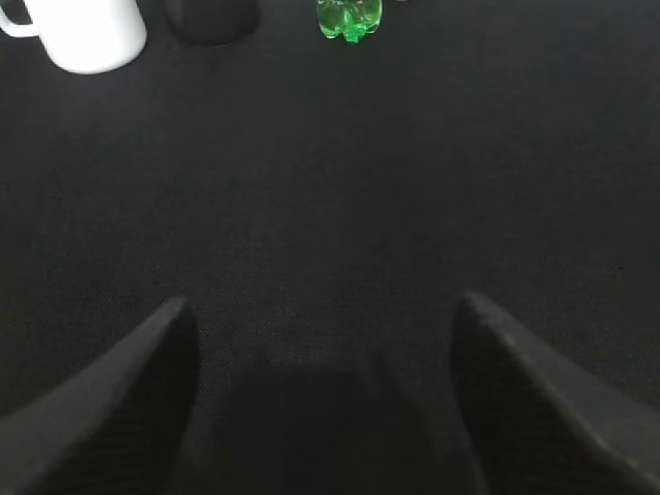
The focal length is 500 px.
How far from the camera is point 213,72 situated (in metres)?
0.38

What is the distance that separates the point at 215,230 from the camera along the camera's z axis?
0.28 m

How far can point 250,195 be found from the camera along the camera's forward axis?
0.29 m

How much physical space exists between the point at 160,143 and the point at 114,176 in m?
0.04

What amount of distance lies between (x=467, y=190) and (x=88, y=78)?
0.28 m

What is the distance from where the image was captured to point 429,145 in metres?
0.32

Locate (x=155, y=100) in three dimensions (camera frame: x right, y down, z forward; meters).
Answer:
(-0.123, -0.089, 0.355)

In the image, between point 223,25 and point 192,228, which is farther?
point 223,25

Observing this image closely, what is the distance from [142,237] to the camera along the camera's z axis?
27.7 cm

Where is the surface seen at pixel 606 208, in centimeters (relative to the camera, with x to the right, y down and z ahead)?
(15.1, -1.1, 28.0)

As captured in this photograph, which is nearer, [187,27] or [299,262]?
[299,262]

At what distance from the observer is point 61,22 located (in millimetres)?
341

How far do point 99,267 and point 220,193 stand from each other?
2.99 inches

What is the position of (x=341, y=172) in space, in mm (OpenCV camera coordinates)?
(6, -34, 305)

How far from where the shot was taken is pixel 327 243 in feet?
0.89

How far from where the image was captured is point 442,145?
317 millimetres

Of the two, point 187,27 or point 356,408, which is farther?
point 187,27

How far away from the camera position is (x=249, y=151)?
320mm

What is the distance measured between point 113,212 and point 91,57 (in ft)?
0.47

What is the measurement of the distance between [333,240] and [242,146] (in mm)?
96

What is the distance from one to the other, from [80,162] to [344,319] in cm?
19.7
